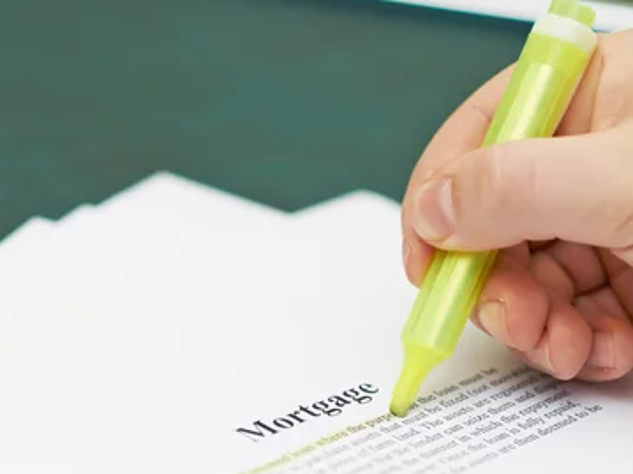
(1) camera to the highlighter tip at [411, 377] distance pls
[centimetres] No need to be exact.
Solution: 45 centimetres
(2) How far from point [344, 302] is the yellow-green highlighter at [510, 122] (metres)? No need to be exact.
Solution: 0.08 metres
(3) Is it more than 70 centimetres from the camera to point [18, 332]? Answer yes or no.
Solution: no
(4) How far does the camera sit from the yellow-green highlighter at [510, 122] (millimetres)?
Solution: 448 millimetres
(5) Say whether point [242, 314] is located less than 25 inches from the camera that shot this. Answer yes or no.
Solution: yes
